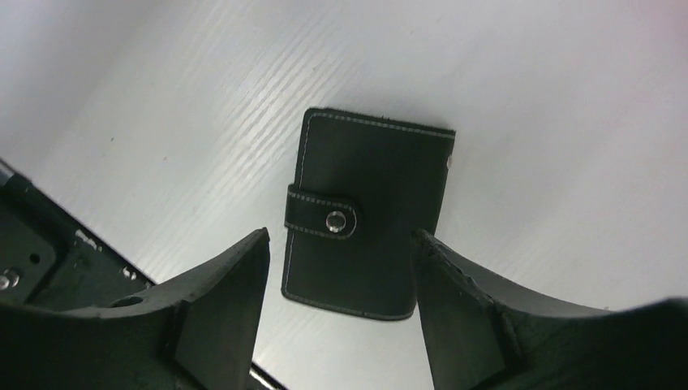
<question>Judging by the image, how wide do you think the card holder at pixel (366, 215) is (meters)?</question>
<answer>~0.077 m</answer>
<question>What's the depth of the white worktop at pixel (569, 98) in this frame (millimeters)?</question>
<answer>~179 mm</answer>
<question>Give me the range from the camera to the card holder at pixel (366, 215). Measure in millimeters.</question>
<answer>~176 mm</answer>
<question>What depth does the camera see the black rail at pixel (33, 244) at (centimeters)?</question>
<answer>~20.1 cm</answer>
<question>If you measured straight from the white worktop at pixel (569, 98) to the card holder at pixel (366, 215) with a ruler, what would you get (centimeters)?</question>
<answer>~12.1 cm</answer>
